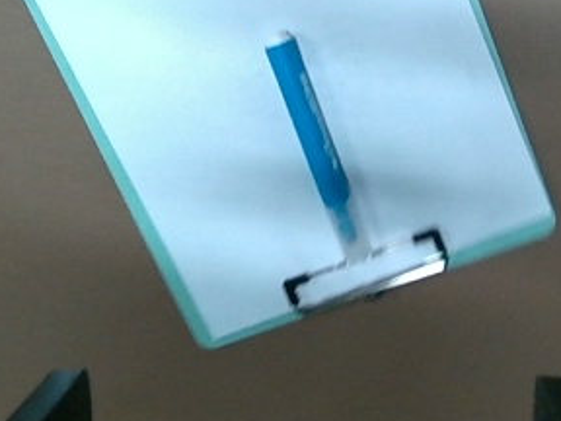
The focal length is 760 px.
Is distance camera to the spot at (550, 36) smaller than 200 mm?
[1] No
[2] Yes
[1]
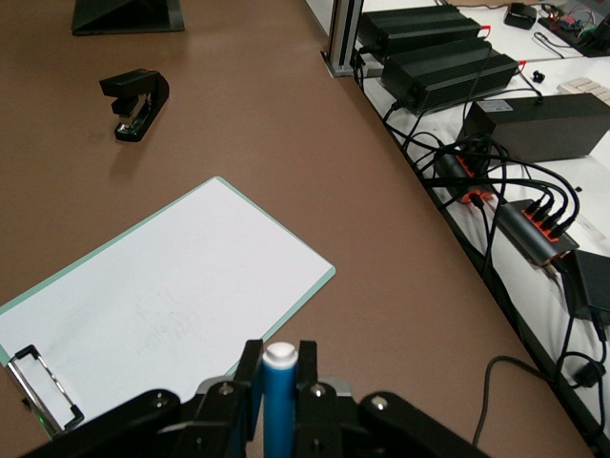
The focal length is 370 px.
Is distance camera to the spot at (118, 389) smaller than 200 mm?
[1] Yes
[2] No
[2]
